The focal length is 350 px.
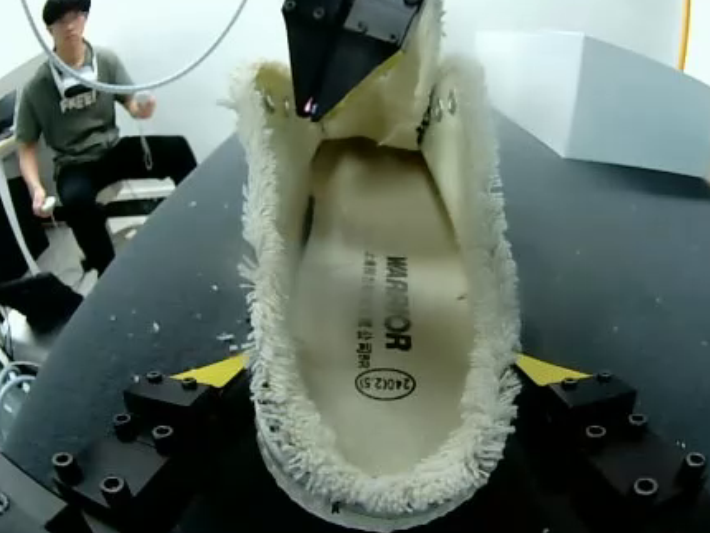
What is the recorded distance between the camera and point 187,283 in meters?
0.169

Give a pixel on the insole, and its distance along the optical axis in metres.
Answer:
(383, 307), 0.124 metres

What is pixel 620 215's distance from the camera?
8.66 inches

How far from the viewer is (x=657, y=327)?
0.128 meters

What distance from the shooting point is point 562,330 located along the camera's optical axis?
13.7 centimetres

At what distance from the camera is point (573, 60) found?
26.3 centimetres

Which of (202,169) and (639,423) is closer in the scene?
(639,423)

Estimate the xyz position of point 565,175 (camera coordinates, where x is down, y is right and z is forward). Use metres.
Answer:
(-0.084, 0.199, 0.281)

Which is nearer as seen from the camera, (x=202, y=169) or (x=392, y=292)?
(x=392, y=292)

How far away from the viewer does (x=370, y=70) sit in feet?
0.335

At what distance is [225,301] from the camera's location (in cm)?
15.8

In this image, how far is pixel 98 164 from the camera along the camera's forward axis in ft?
3.120

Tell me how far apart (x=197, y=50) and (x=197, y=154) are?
0.501m

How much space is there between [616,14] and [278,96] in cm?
185.6

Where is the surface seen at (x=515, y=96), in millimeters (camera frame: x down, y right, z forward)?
(-241, 228, 418)

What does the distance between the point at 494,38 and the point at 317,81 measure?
52.2cm

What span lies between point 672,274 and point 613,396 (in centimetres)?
18.0

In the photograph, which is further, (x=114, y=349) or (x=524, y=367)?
(x=114, y=349)
